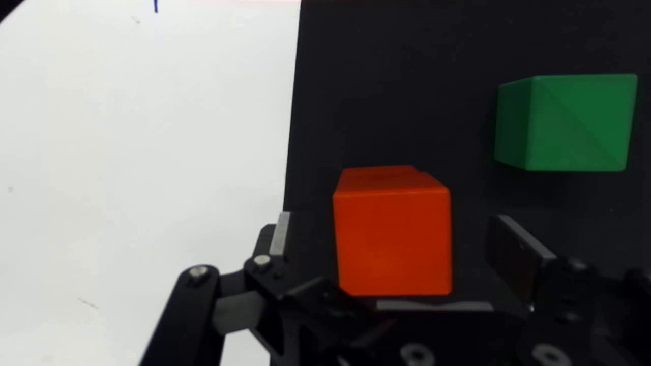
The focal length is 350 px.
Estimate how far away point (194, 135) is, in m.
0.262
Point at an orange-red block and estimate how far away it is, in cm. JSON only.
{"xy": [392, 201], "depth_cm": 15.7}
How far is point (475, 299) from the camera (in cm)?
25.5
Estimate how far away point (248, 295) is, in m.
0.107
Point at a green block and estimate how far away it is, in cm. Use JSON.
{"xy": [566, 112], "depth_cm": 18.1}
